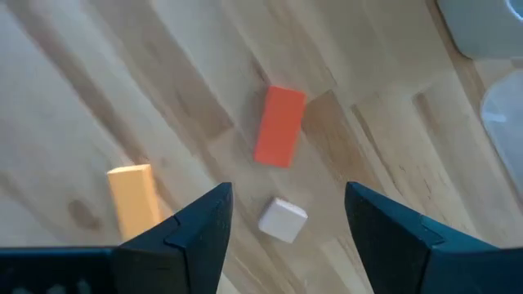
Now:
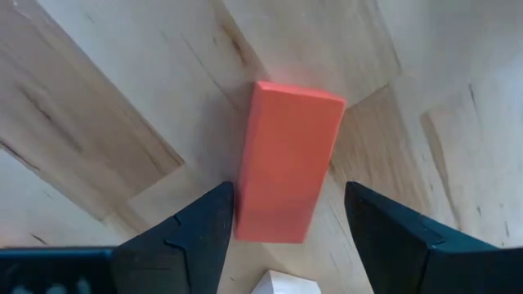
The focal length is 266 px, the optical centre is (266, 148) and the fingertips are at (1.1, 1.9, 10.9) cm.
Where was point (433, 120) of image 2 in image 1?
[359, 109]
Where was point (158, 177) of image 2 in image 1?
[221, 131]
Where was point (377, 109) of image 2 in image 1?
[327, 102]
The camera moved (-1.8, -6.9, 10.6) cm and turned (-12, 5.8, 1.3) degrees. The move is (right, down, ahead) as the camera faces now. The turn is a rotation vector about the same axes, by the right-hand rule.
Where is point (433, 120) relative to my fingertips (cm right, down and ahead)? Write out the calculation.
Match in image 1: (359, 109)
Lens distortion: small
Without the rotation = (359, 109) rotated by (12, -5.8, -1.3) degrees = (332, 50)
Shift in x = 332 - 433 = -101 px
Pixels from centre = 332 - 266 = 66 px
Depth = (focal length * move right - pixels from centre * move ahead) / shift = (266 * (-1.8) - 66 * 10.6) / (-101) = (-478.8 - 699.6) / (-101) = -1178.4 / (-101) = 11.7 cm
Right of the camera = (x - centre x) * depth / focal length = (433 - 266) * 11.7 / 266 = 7.3 cm
Down from the camera = (y - centre y) * depth / focal length = (120 - 148) * 11.7 / 266 = -1.2 cm
From the fingertips = (right, down, depth) - fingertips = (7.3, -1.2, 11.7) - (1.1, 1.9, 10.9) = (6.2, -3.1, 0.8) cm
Would the fingertips close on that exact spot? no
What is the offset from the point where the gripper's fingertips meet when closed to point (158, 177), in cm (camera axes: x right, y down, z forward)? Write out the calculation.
Match in image 1: (221, 131)
Lens distortion: small
Without the rotation = (221, 131) rotated by (12, -5.8, -1.3) degrees = (189, 74)
Shift in y = 74 - 177 = -103 px
Pixels from centre = 74 - 148 = -74 px
Depth = (focal length * move down - pixels from centre * move ahead) / shift = (266 * (-6.9) - (-74) * 10.6) / (-103) = (-1835.4 - (-784.4)) / (-103) = -1051 / (-103) = 10.2 cm
Right of the camera = (x - centre x) * depth / focal length = (158 - 266) * 10.2 / 266 = -4.1 cm
Down from the camera = (y - centre y) * depth / focal length = (177 - 148) * 10.2 / 266 = 1.1 cm
From the fingertips = (right, down, depth) - fingertips = (-4.1, 1.1, 10.2) - (1.1, 1.9, 10.9) = (-5.2, -0.8, -0.7) cm
Would the fingertips close on that exact spot? no
